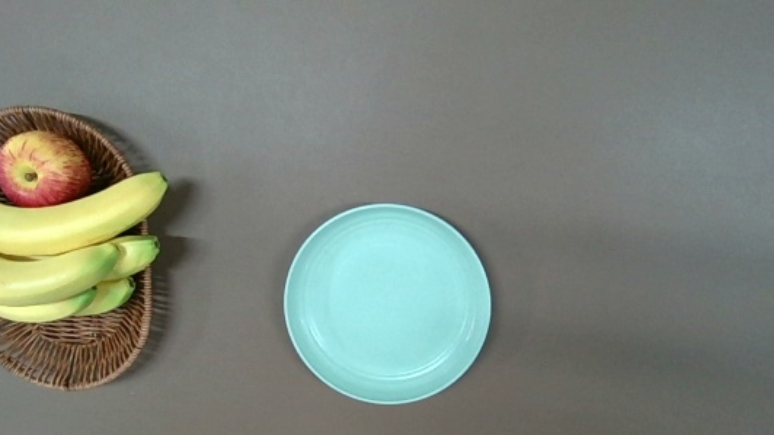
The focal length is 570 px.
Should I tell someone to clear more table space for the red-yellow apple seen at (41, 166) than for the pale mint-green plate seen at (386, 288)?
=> no
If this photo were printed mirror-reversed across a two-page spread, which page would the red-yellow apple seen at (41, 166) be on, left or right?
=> right
